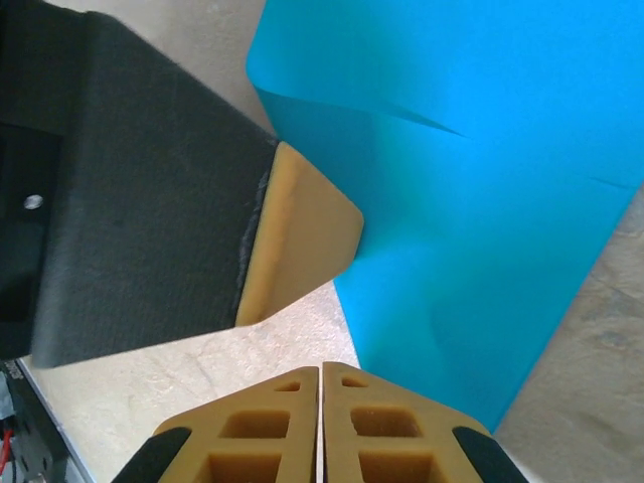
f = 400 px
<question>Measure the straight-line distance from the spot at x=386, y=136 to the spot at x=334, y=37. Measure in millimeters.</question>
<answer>30 millimeters or so.</answer>
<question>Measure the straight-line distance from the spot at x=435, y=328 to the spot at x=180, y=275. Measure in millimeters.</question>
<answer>61 millimeters or so.</answer>
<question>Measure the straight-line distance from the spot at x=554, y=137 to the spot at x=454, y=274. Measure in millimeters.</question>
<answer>35 millimeters or so.</answer>
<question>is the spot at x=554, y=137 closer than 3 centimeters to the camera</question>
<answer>No</answer>
